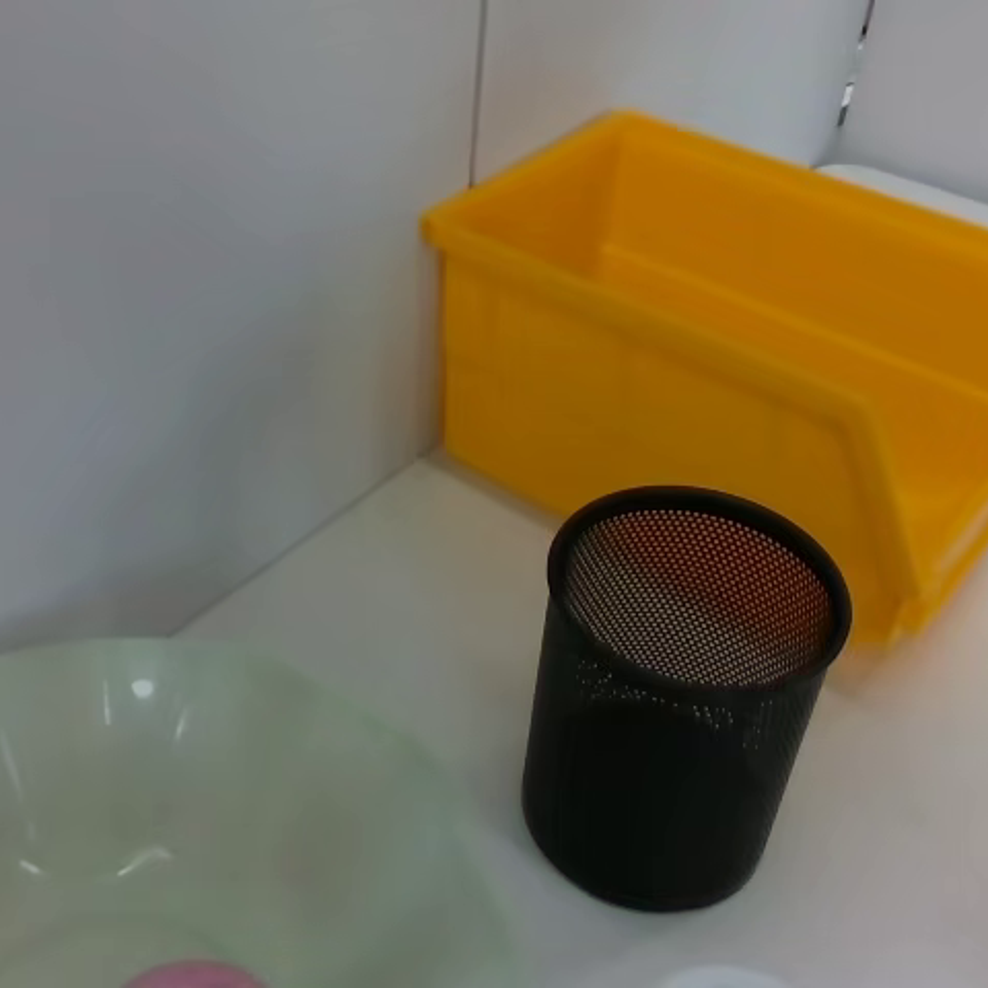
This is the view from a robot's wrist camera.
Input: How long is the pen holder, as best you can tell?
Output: Approx. 0.128 metres
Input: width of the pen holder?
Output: Approx. 0.076 metres
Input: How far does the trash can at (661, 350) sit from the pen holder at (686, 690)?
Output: Approx. 0.154 metres
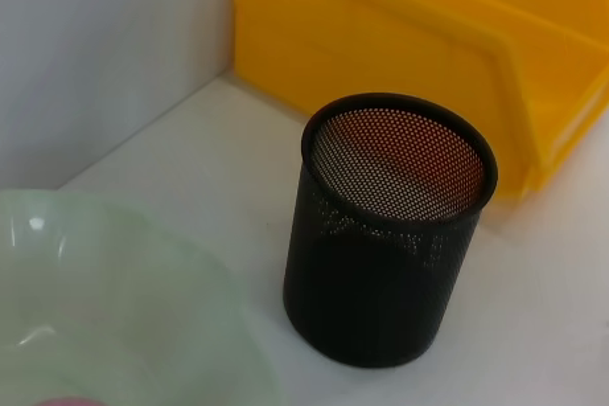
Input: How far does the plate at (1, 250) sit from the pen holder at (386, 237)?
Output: Approx. 0.176 metres
